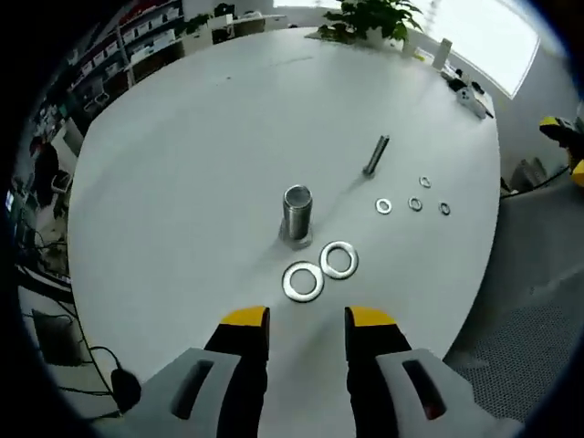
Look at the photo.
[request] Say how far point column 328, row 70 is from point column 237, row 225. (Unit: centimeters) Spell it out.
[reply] forty-one centimetres
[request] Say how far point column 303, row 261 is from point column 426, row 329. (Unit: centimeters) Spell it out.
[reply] fifteen centimetres
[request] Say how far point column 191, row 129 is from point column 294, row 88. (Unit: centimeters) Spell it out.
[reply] twenty centimetres
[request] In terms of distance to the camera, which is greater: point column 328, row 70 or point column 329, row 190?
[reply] point column 328, row 70
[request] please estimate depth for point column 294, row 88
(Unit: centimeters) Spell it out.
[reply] twenty-nine centimetres
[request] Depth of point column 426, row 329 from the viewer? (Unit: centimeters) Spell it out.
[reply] fifteen centimetres
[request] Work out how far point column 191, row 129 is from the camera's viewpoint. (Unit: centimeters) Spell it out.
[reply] twenty-four centimetres
